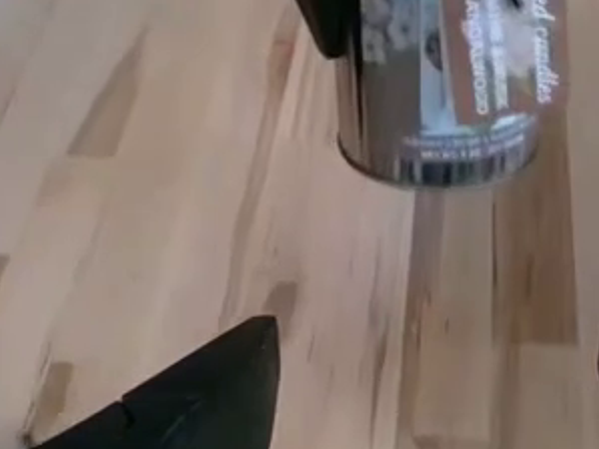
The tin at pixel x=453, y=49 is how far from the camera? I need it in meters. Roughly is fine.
I'd say 0.18 m.
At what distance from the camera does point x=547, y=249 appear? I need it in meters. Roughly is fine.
Somewhere near 0.34 m.
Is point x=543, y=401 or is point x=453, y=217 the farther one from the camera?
Point x=453, y=217 is the more distant one.
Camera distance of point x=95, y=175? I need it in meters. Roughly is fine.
0.41 m.
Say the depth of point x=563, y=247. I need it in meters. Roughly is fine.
Approximately 0.34 m.
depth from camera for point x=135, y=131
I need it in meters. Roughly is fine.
It's roughly 0.42 m from the lens.
